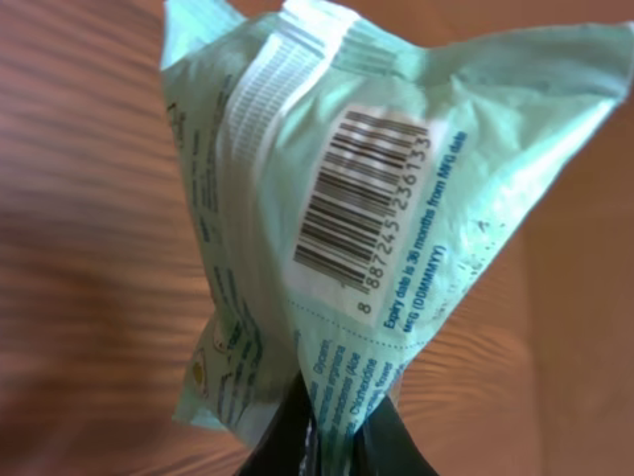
Question: Between the spot at pixel [494, 384] and the spot at pixel [262, 302], which is nearer the lens?
Answer: the spot at pixel [262, 302]

Question: How far back from the spot at pixel [546, 172] is the spot at pixel [123, 286] along the optical axis?
Answer: approx. 9.5 centimeters

Question: Please report the distance between the lens and the spot at pixel [245, 151].
Answer: approx. 8.0 centimeters

Question: how about the spot at pixel [316, 159], is it farther than 5.2 centimeters from the camera
Yes or no?
Answer: yes

Question: The spot at pixel [546, 172] from the spot at pixel [262, 302], distance?
Answer: approx. 5.7 centimeters

